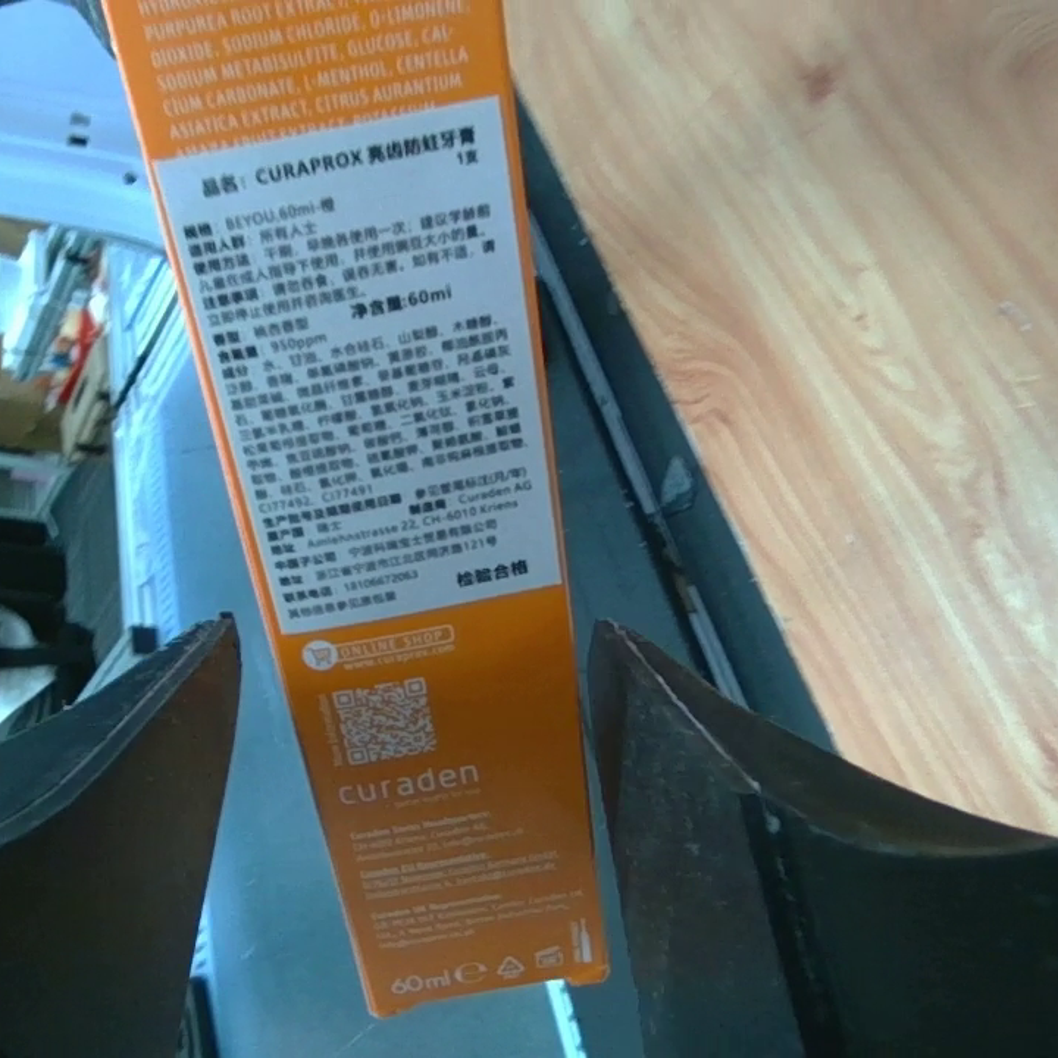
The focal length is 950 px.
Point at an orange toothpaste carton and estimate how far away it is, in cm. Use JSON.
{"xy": [324, 108], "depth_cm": 10.0}
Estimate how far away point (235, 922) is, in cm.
65.4
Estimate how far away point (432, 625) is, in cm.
12.1
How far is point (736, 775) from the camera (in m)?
0.081
